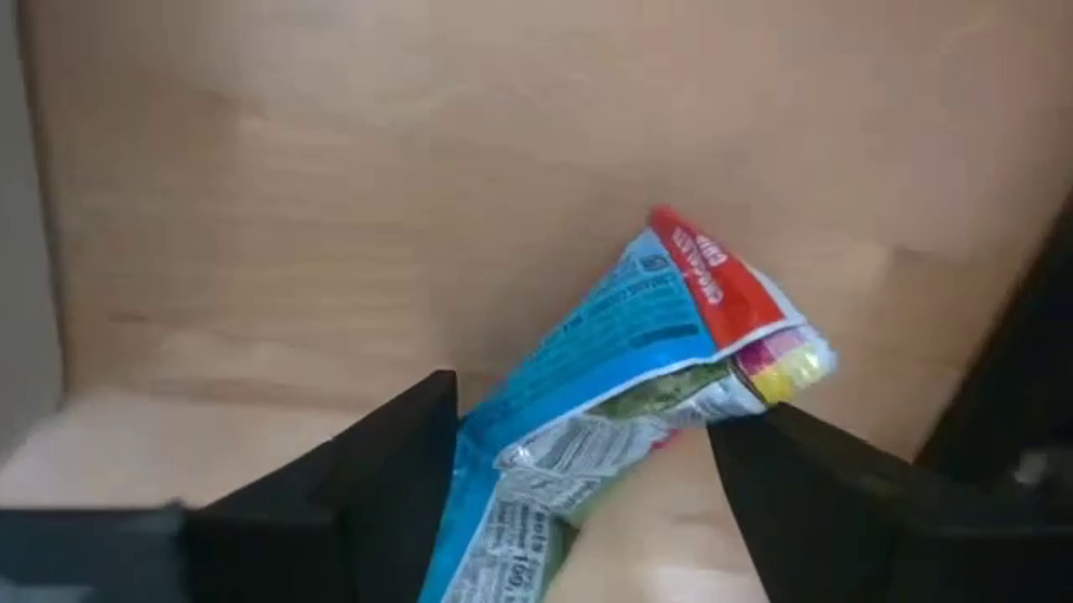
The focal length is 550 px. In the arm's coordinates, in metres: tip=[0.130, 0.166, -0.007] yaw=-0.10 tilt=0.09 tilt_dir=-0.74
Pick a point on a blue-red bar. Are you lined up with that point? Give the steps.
Blue-red bar: at (629, 394)
Going straight down, the gripper lands at: (588, 394)
Offset right in the picture ≈ 0.004 m
Offset up in the picture ≈ 0.011 m
Picture right, in the arm's axes = (cos(yaw), sin(yaw)) = (cos(-0.10), sin(-0.10)) = (0.995, -0.100)
Picture up, in the arm's axes = (-sin(yaw), cos(yaw)) = (0.100, 0.995)
Move = offset right · picture right + offset up · picture up = 0.004 · (0.995, -0.100) + 0.011 · (0.100, 0.995) = (0.005, 0.011) m
New position = tip + move = (0.130, 0.166) + (0.005, 0.011) = (0.135, 0.177) m
Length of the move = √(0.005² + 0.011²) = 0.012 m
Lined up (within 0.02 m)? 0.012 < 0.02, so yes
